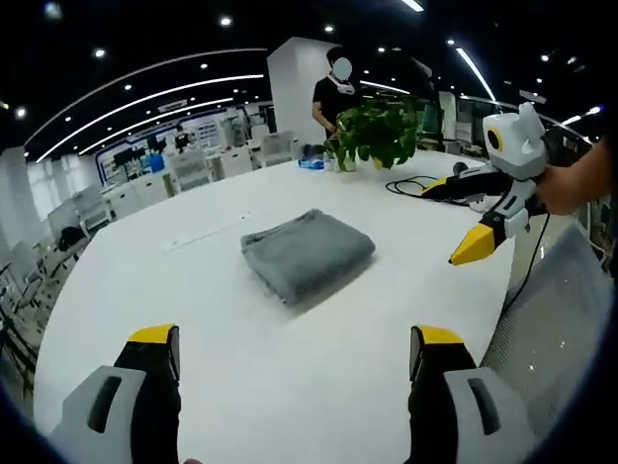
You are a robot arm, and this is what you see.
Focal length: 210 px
Operator: Depth-wise, the point at (228,101) or the white table seen at (291,349): which comes first?
Options: the white table seen at (291,349) | the point at (228,101)
Robot: the white table seen at (291,349)
Operator: Say whether the leafy plant seen at (377,129) is located less than 0.4 m from the camera that shot this.
Options: Yes | No
Robot: No
Operator: What is the depth value of the point at (255,371)?
Options: 0.193 m | 0.695 m | 0.454 m | 0.296 m
Robot: 0.193 m
